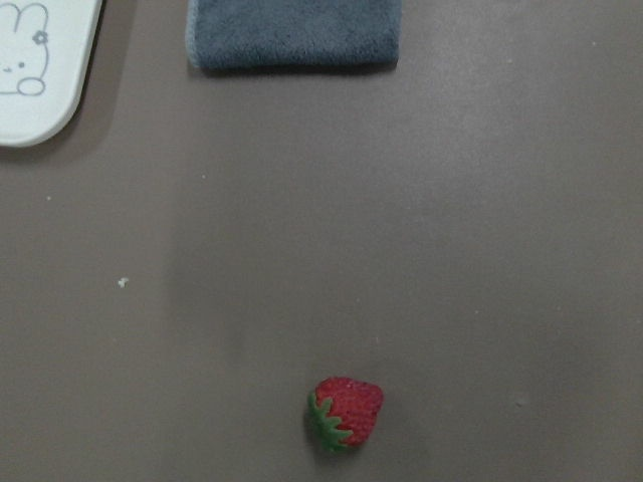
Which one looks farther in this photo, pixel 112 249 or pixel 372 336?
pixel 112 249

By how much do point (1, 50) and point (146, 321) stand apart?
0.655 ft

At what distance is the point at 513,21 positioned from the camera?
26.2 cm

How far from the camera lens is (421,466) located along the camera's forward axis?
0.224 metres

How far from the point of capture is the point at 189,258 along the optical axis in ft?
0.839

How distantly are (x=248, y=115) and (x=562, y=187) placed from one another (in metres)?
0.175

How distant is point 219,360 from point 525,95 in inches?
8.57

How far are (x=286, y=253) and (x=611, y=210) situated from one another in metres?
0.169

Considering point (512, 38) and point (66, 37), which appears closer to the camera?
point (512, 38)

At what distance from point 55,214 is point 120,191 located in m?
0.040

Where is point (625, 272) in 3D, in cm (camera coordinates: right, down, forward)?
(15.1, 1.7, 23.1)

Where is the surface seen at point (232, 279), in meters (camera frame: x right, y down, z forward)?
(-0.049, 0.022, 0.251)

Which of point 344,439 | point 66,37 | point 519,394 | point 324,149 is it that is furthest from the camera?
point 66,37

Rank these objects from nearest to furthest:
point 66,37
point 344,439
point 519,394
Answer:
point 344,439
point 519,394
point 66,37

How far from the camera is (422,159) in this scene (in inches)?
9.93

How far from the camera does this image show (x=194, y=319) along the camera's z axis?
249mm

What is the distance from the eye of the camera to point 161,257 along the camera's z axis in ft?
0.844

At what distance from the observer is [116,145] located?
273 mm

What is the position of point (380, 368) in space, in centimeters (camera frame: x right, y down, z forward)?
(2.9, 6.5, 23.5)

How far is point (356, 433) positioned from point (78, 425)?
14.9cm

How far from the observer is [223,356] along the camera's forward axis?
24.4cm

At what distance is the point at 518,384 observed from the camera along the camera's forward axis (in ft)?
0.744
